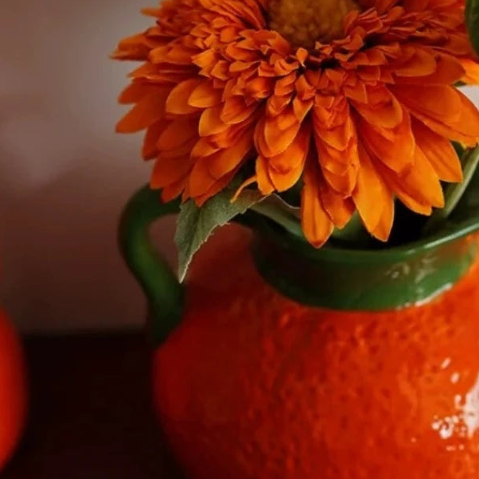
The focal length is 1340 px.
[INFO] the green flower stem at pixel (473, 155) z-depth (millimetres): 430
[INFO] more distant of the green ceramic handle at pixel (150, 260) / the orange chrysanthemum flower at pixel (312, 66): green ceramic handle
